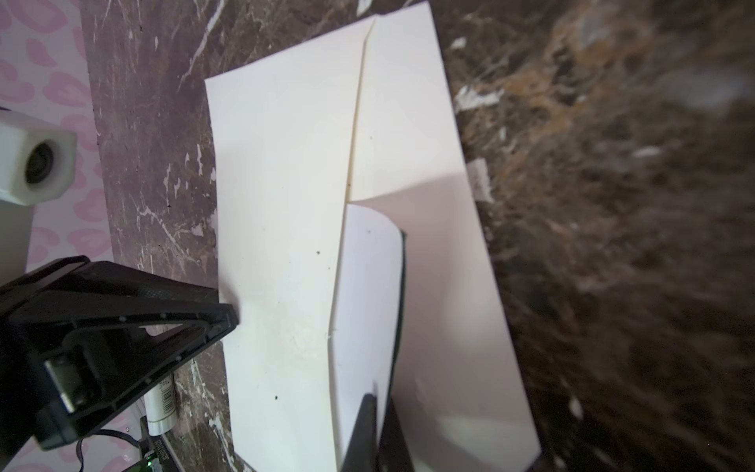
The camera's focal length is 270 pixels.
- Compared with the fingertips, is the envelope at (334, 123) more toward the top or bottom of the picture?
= top
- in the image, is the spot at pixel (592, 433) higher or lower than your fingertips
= lower
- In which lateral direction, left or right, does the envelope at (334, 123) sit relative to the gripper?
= left
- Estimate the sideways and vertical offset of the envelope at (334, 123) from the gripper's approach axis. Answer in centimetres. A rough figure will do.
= left by 1 / up by 8
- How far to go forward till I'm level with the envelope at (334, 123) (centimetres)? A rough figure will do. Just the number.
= 5
